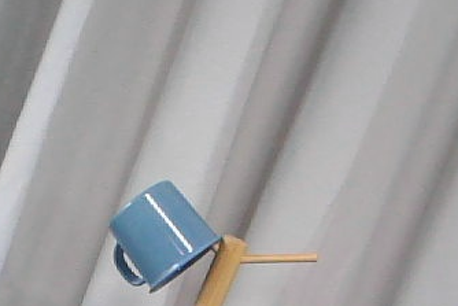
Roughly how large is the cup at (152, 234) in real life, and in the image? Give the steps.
Real span ≈ 6.8 cm
Opposite edges: (127, 205), (182, 269)
Apparent span = √((182 − 127)² + (269 − 205)²) = 84 px
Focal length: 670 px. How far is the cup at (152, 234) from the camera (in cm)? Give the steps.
Distance = focal length × real span ÷ apparent span = 670 × 6.8 ÷ 84 = 54.2 cm
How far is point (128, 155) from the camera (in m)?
0.731
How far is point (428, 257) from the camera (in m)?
0.698
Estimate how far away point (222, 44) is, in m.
0.671
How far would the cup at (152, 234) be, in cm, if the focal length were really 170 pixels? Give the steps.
Distance = focal length × real span ÷ apparent span = 170 × 6.8 ÷ 84 = 13.8 cm
